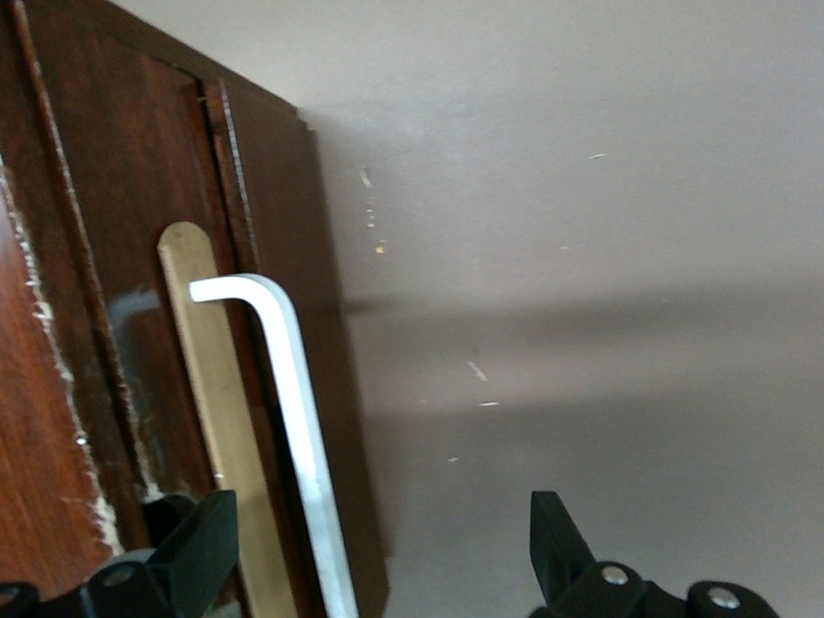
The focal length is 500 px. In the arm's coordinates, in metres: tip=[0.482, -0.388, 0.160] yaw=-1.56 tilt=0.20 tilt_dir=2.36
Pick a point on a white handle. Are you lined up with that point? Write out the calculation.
White handle: pixel (298, 399)
Spot straight below the gripper: (436, 351)
Gap right in the image ≈ -0.032 m
Gap up in the image ≈ 0.030 m, after correcting for the viewing angle (in raw pixels, the point is below the landing spot)
Image right, in the arm's axes = (cos(yaw), sin(yaw)) = (cos(-1.56), sin(-1.56)) = (0.011, -1.000)
Image up, in the arm's axes = (-sin(yaw), cos(yaw)) = (1.000, 0.011)
Move = gap right · image right + gap up · image up = -0.032 · (0.011, -1.000) + 0.030 · (1.000, 0.011) = (0.030, 0.032) m
Target = tip + move = (0.482, -0.388) + (0.030, 0.032) = (0.512, -0.356) m
Distance to move = √(0.030² + 0.032²) = 0.044 m
Lined up (within 0.02 m)? 0.044 ≥ 0.02, so no
